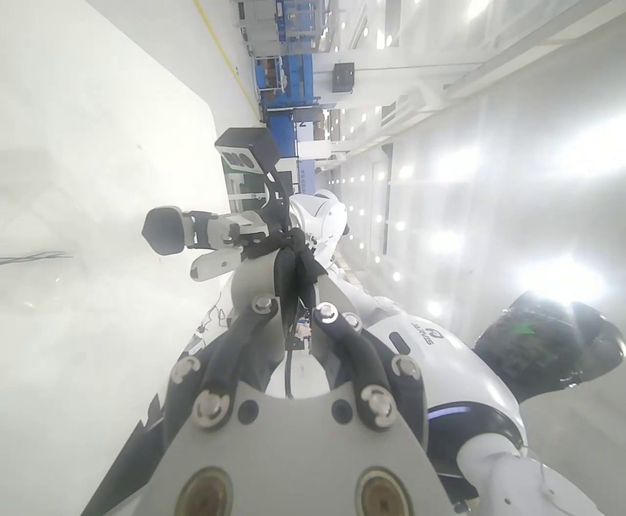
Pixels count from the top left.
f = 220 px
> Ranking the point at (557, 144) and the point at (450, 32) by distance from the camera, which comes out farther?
The point at (450, 32)
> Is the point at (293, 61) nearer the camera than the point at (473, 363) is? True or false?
False
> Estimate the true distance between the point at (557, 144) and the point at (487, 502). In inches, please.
About 181.1 inches
